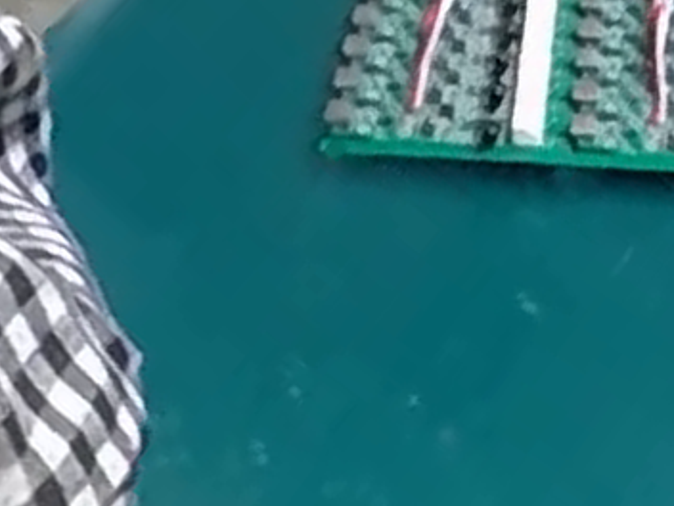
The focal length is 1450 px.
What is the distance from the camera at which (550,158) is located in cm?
36.7

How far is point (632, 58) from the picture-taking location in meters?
0.392

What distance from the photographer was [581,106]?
1.249 ft

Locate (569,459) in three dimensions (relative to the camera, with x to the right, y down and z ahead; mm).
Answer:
(48, 43, 296)

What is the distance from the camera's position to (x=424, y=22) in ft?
1.339

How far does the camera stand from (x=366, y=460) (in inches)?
11.75

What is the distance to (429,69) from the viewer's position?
0.395 metres

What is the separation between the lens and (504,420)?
1.003 feet

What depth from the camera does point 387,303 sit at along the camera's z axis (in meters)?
0.340

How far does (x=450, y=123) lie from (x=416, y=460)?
0.366 feet

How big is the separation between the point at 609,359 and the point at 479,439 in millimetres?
38

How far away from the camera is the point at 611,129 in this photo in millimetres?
367

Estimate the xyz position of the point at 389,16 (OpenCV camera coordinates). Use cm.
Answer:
(1.5, -6.7, 41.7)

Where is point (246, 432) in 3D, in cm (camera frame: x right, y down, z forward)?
(-1.9, 3.8, 30.9)

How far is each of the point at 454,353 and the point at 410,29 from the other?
126 mm
